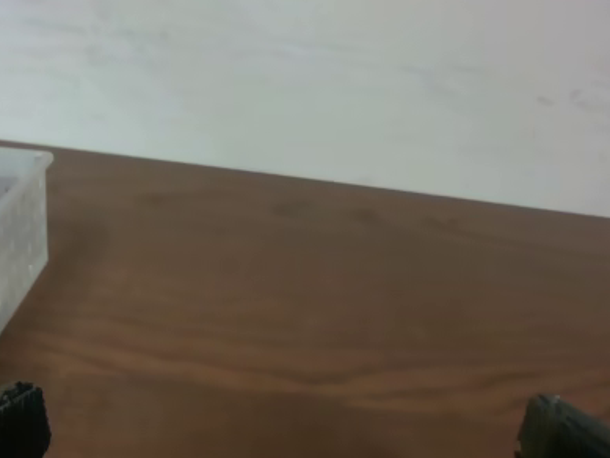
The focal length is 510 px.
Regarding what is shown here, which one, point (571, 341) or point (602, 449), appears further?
point (571, 341)

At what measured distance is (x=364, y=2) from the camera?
52.5cm

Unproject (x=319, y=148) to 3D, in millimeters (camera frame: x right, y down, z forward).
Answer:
(16, -95, 604)

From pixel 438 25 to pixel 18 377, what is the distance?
495mm

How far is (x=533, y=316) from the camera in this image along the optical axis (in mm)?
440

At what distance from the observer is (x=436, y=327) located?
407 millimetres

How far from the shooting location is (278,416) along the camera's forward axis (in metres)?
0.307

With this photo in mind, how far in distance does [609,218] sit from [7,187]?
662mm

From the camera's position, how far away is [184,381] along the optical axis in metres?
0.320

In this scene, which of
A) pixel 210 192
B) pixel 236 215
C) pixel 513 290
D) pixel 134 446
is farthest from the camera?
pixel 210 192

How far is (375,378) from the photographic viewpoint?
1.141 feet

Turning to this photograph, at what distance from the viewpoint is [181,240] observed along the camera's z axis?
46.5 cm

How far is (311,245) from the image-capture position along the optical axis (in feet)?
1.612

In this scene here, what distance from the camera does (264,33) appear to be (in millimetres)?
540

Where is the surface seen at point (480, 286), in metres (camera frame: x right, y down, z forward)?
(0.159, 0.052, 0.468)

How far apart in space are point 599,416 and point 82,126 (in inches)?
22.67

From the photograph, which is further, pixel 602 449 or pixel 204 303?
pixel 204 303

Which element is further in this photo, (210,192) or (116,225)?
(210,192)

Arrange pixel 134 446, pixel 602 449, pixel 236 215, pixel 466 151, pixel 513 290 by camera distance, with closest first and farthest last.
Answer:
pixel 602 449
pixel 134 446
pixel 513 290
pixel 236 215
pixel 466 151

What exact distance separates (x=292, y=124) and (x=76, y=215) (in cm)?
25.7

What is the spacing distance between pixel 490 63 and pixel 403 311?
0.303 meters

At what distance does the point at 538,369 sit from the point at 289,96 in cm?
37.0

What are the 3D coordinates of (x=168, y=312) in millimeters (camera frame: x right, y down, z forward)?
(-103, 63, 376)
